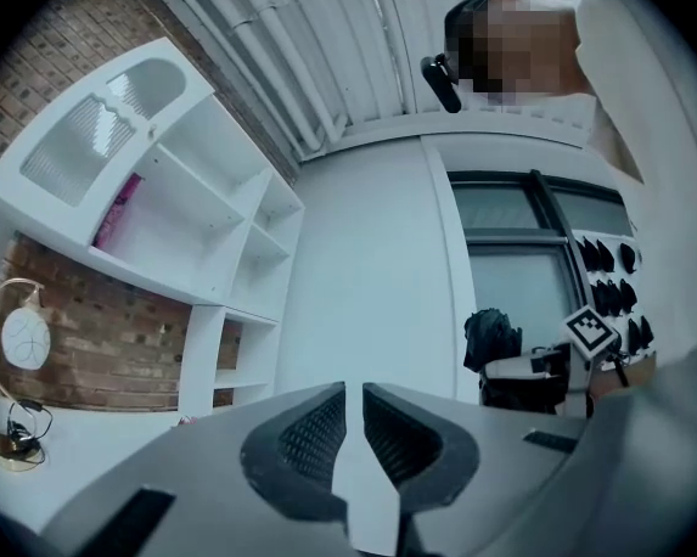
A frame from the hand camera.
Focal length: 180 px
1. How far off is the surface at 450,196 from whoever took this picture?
Maybe 93.9 cm.
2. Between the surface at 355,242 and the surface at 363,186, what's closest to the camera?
The surface at 355,242 sits closer.
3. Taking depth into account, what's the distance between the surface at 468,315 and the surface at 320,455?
roughly 81.5 cm
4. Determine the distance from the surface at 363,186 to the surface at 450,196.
About 58.1 cm apart.
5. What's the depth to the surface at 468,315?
The surface at 468,315 sits about 68.7 cm away.
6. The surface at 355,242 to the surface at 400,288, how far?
About 37.8 cm.
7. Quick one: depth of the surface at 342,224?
I'd say 112.6 cm.
